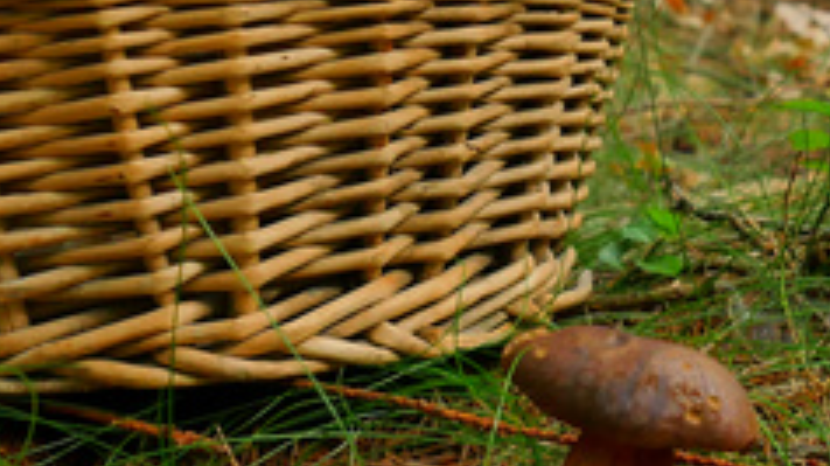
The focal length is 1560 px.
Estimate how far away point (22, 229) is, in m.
0.458
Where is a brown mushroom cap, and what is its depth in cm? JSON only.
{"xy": [635, 390], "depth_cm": 39.8}
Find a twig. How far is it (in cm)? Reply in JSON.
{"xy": [569, 439], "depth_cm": 46.7}
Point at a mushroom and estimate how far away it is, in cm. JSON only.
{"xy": [621, 457], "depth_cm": 43.3}
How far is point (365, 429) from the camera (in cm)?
52.4
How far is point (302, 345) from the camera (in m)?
0.481
